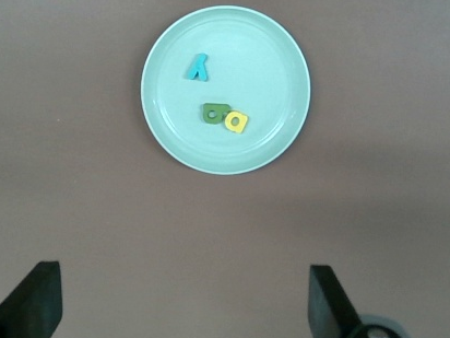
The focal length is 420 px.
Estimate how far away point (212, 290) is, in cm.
56.9
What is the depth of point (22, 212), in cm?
55.0
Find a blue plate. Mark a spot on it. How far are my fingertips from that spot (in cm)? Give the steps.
Where the fingertips would meet: pixel (189, 273), depth ≈ 16.4 cm
Blue plate: pixel (253, 71), depth ≈ 50.9 cm
Forward = object depth − fingertip depth = 50.9 − 16.4 = 34.5 cm
Right of the fingertips ≈ 5.5 cm
Down from the fingertips ≈ -11.8 cm
Distance = √(forward² + right² + down²) = √(34.5² + 5.5² + (-11.8)²) = 36.9 cm
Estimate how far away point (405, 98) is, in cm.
52.0
